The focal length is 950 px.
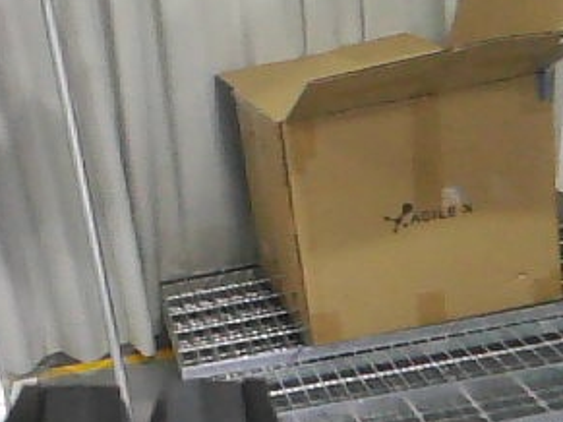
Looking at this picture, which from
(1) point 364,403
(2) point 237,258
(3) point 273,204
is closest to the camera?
(1) point 364,403

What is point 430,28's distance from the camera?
7.870 ft

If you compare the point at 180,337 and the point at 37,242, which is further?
the point at 37,242

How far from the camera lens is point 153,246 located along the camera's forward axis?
239.9 centimetres

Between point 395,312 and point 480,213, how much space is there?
0.243 metres

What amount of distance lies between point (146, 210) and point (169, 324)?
1.103 feet

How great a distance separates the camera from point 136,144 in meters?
2.304

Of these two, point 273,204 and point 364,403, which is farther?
point 273,204

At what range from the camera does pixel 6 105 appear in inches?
86.54

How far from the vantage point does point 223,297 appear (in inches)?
87.58

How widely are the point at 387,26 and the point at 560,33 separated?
805mm

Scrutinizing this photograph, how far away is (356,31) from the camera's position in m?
2.412

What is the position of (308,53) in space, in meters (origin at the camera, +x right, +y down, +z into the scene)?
(0.066, -0.389, 2.396)

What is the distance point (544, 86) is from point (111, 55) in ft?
3.182

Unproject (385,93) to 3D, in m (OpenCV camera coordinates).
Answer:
(0.180, -0.205, 1.723)

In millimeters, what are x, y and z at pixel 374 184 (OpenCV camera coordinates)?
(169, -48, 1807)

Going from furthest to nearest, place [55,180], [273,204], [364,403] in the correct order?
[55,180], [273,204], [364,403]

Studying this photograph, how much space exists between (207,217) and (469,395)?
3.023ft

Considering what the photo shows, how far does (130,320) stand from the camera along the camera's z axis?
2.353m

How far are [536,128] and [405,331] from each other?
448 mm

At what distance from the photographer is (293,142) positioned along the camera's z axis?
1.748m

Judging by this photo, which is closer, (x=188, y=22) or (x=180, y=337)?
(x=180, y=337)

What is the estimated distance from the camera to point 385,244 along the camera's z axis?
1844mm
